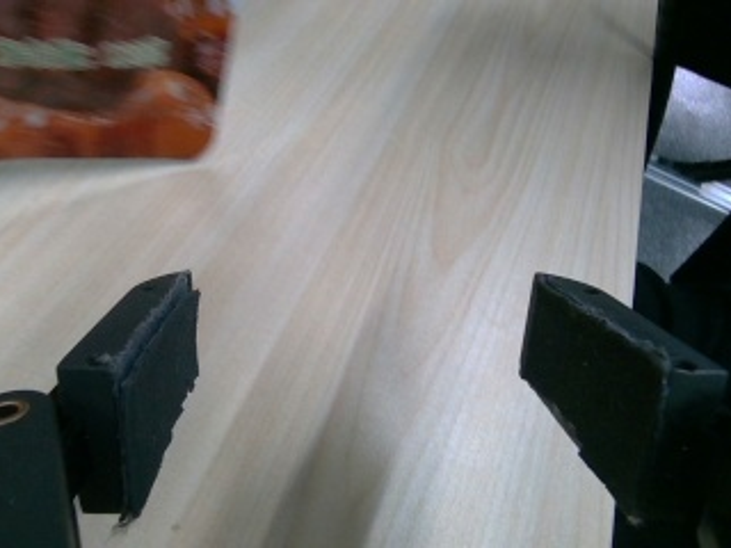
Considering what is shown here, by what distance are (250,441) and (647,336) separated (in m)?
0.093

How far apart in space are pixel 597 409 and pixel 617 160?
174 millimetres

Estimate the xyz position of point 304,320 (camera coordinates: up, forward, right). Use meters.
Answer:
(-0.014, 0.148, -0.018)

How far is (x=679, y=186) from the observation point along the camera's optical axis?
1250mm

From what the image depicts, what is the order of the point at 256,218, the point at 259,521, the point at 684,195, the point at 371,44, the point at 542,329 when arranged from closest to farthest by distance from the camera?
the point at 542,329, the point at 259,521, the point at 256,218, the point at 371,44, the point at 684,195

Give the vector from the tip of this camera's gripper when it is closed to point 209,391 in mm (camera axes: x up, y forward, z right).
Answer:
(-25, 16, -41)

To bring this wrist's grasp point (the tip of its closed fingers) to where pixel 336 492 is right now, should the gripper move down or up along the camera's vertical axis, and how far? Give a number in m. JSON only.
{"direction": "down", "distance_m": 0.049}

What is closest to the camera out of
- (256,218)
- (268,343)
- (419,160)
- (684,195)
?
(268,343)

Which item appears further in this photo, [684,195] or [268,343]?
[684,195]

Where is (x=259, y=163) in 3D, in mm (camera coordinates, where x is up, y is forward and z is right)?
(40, 173, -38)

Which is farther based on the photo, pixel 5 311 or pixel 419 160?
pixel 419 160

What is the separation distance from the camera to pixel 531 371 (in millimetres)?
101

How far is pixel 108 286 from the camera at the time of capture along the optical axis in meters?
0.136

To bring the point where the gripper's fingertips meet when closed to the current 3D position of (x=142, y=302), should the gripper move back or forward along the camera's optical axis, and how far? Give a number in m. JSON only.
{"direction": "back", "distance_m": 0.034}

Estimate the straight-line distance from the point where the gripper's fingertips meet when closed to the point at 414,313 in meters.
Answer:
0.049

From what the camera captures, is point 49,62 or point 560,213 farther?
point 560,213

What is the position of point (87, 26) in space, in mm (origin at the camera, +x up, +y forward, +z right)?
(67, 125, -75)

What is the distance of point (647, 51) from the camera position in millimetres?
282

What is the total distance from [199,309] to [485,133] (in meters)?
0.140

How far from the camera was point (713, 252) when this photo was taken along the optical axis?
1.131 feet

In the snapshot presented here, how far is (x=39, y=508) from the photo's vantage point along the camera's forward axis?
46mm

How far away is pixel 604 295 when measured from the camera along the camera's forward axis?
91mm

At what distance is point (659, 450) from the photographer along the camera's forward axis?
7.3 centimetres

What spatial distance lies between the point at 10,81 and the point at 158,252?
0.061 m

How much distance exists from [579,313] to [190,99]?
12.7 cm

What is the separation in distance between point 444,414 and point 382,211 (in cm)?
7.2

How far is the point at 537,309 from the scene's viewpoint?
98mm
